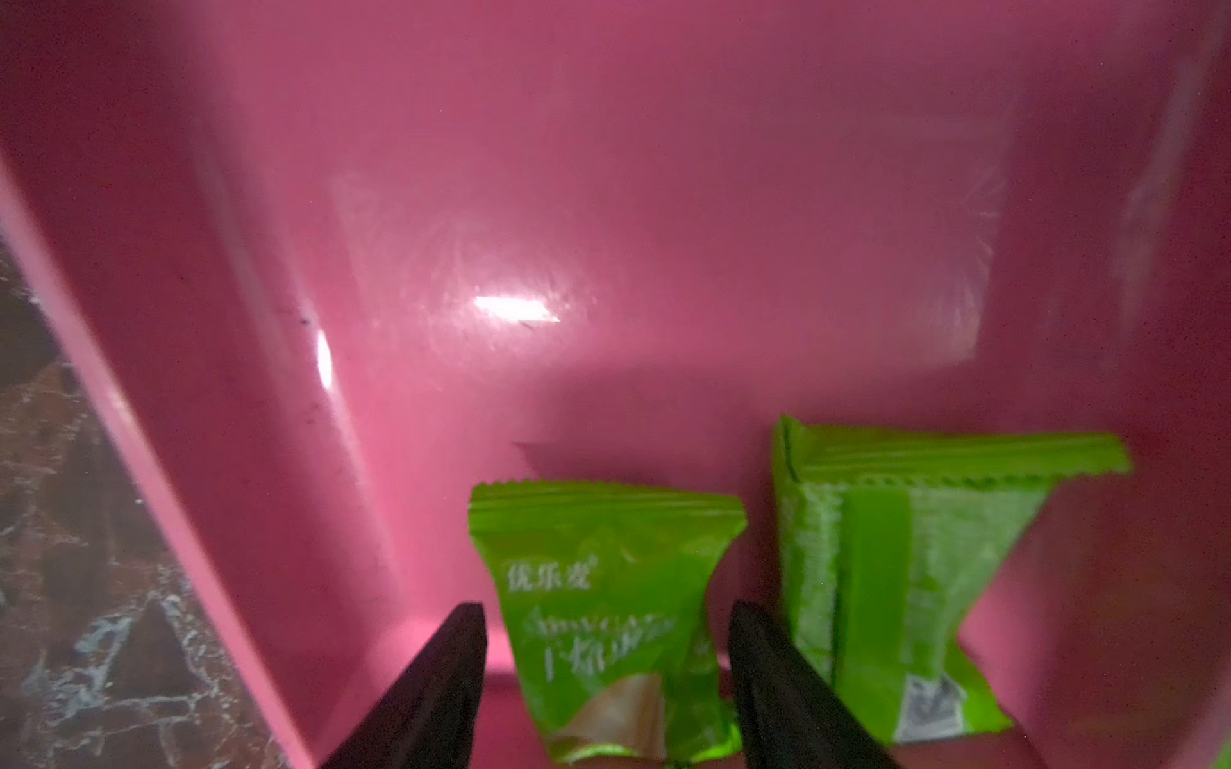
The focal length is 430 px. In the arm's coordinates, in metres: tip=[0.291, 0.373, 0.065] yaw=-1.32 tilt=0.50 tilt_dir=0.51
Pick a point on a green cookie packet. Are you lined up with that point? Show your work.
Green cookie packet: at (599, 599)
Spot straight below the gripper: (607, 624)
Error right in the image ≈ 0.000 m
Error up in the image ≈ 0.012 m
Image right, in the arm's axes = (cos(yaw), sin(yaw)) = (cos(-1.32), sin(-1.32)) = (0.248, -0.969)
Image up, in the arm's axes = (-sin(yaw), cos(yaw)) = (0.969, 0.248)
Move = error right · image right + error up · image up = 0.000 · (0.248, -0.969) + 0.012 · (0.969, 0.248) = (0.012, 0.003) m
Target = tip + move = (0.291, 0.373) + (0.012, 0.003) = (0.303, 0.376) m
Distance to move = √(0.012² + 0.003²) = 0.012 m
Lined up (within 0.02 m)? 0.012 < 0.02, so yes
